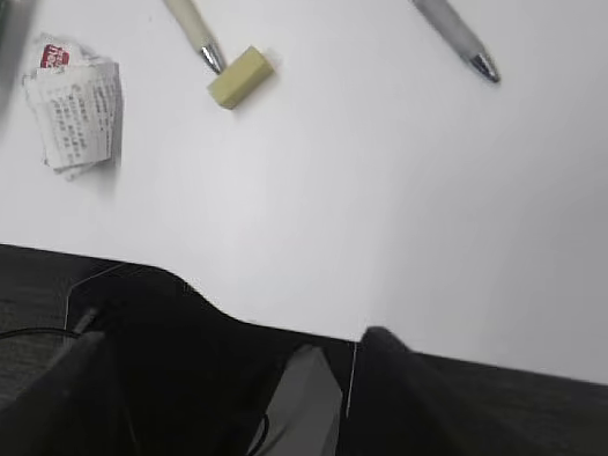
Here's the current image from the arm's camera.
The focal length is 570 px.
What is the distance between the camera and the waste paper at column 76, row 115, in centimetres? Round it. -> 30 centimetres
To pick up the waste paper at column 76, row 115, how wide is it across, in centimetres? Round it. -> 5 centimetres
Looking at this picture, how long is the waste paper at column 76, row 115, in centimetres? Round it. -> 8 centimetres
